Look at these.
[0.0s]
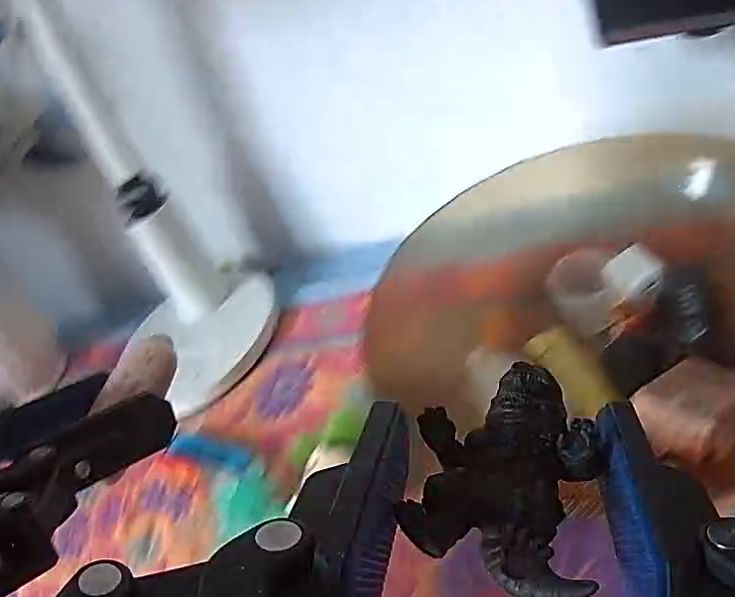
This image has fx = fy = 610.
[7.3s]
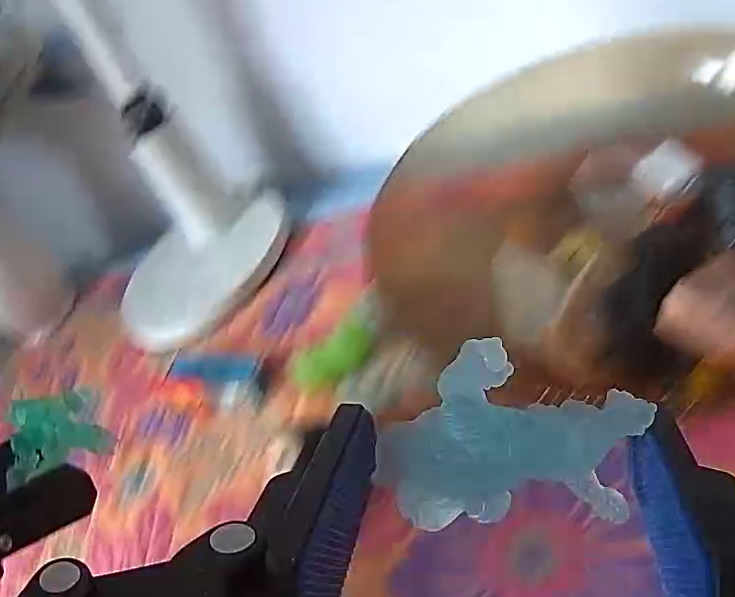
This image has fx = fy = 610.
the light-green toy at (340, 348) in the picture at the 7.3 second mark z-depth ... 0.307 meters
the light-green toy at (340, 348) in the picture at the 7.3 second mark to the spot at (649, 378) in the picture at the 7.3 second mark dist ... 0.153 meters
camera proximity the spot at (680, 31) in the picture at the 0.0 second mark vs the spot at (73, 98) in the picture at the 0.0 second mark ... The spot at (680, 31) in the picture at the 0.0 second mark
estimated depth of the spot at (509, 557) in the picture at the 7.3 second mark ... 0.208 meters
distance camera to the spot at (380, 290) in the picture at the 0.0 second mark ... 0.329 meters
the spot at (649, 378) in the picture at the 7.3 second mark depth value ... 0.209 meters
